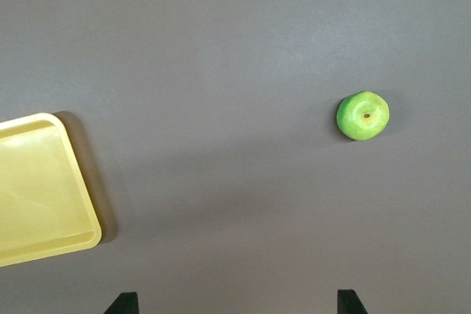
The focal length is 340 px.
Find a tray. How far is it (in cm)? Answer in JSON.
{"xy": [32, 180], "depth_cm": 64.5}
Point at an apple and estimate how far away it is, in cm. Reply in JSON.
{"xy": [363, 116], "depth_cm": 52.7}
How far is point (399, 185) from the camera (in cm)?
61.5
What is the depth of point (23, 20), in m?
0.58
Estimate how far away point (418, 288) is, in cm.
66.3
